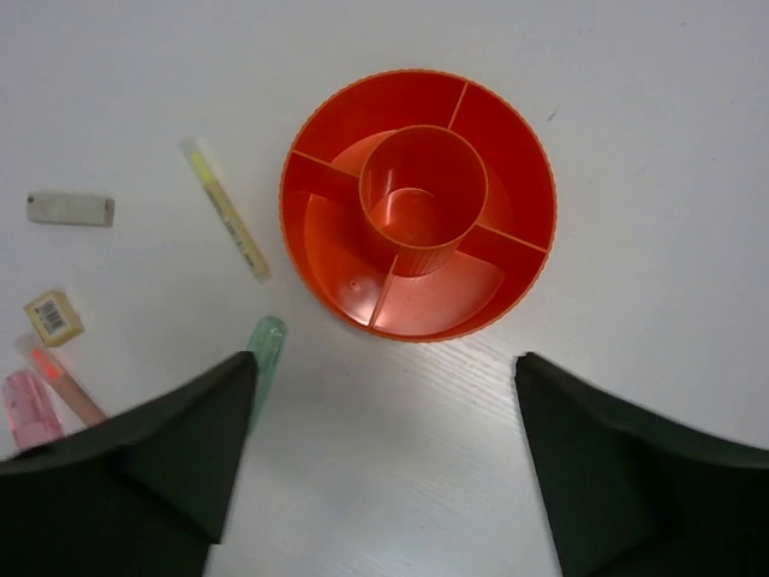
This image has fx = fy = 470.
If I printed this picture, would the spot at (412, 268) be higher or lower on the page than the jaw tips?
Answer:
higher
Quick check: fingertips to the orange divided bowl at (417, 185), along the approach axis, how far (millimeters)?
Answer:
about 175 mm
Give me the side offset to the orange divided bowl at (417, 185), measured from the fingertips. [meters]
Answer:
right 0.020 m
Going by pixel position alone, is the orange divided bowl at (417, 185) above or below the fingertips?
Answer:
above
